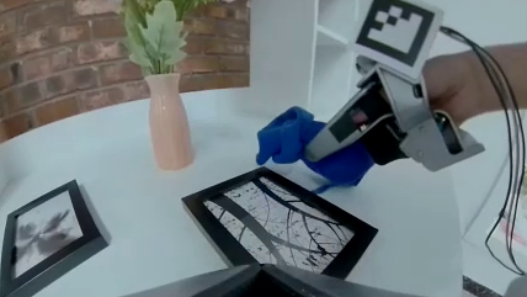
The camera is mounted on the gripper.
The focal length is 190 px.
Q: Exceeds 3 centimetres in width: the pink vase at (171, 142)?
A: Yep
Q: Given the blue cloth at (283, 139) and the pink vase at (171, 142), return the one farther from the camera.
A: The pink vase
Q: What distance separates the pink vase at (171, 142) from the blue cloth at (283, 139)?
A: 14.8 centimetres
